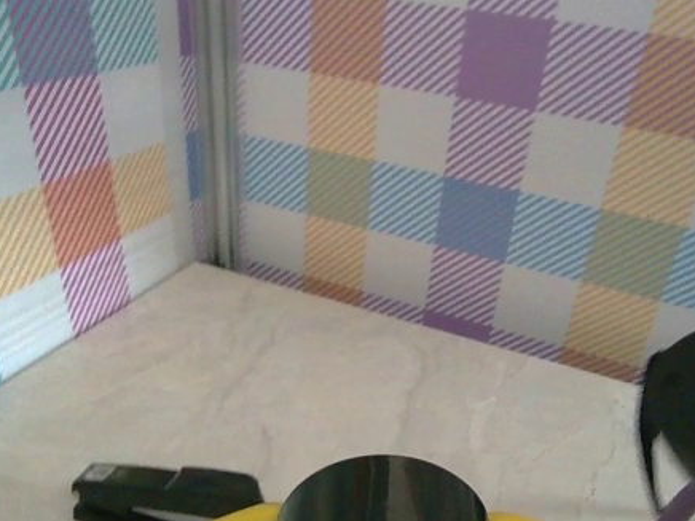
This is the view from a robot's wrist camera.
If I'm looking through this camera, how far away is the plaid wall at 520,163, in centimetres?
68.1 cm
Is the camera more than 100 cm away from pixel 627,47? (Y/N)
N
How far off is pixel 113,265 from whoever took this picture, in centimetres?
71.2 cm
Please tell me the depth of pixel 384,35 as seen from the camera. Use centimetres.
69.5 cm
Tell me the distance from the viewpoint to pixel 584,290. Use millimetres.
701 mm
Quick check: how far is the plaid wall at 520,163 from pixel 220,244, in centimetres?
41.7 cm
